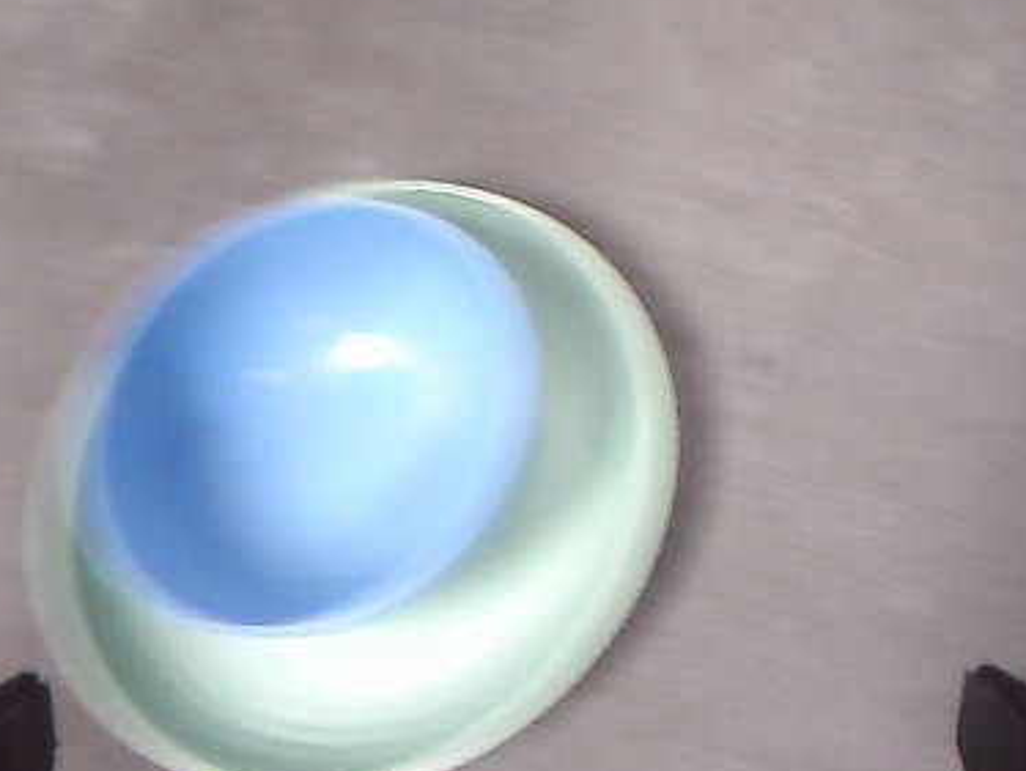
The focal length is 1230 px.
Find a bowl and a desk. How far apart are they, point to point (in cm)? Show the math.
Bowl: pixel (322, 415), depth ≈ 41.4 cm
Desk: pixel (923, 89), depth ≈ 40.8 cm
Difference across the image ≈ 22.6 cm
Depth difference = 41.4 - 40.8 = 0.6 cm
Straight-line distance = sqrt(difference across the image^2 + depth difference^2) = sqrt(22.6^2 + 0.6^2) = 22.6 cm
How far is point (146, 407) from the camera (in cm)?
39.1
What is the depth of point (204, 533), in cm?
38.7
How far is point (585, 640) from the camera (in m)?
0.36
